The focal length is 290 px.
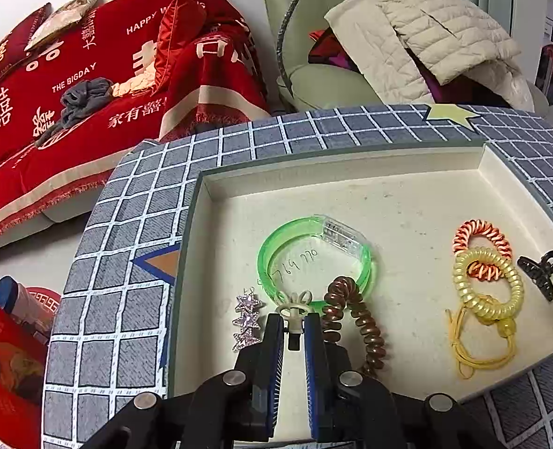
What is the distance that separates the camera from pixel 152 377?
156 mm

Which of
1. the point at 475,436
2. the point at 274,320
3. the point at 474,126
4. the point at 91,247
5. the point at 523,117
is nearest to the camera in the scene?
the point at 475,436

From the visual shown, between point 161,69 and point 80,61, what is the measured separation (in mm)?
703

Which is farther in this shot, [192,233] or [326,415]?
[192,233]

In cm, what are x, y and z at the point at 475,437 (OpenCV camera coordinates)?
(4.8, 5.1, 4.3)

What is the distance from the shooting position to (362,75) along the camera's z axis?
0.627 metres

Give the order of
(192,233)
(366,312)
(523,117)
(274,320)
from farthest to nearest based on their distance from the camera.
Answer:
(523,117) → (192,233) → (366,312) → (274,320)

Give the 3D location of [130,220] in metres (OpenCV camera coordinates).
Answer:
(-0.150, -0.006, 0.271)

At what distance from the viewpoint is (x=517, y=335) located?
0.430ft

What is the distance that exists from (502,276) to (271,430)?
196 millimetres

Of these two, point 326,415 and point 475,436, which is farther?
point 326,415

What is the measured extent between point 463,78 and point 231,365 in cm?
76.4

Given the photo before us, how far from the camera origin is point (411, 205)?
0.229m

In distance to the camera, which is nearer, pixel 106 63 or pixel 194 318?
pixel 194 318

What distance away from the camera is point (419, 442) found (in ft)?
0.178

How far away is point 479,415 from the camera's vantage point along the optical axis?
0.107m

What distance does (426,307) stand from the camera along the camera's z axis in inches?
6.36

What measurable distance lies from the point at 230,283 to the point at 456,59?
24.89 inches

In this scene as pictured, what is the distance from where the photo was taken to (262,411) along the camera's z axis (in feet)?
0.219

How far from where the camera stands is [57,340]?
177mm

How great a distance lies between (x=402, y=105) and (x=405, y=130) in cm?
8.0

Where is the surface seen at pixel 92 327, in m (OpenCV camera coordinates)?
(-0.148, 0.078, 0.186)

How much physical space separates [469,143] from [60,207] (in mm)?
1340
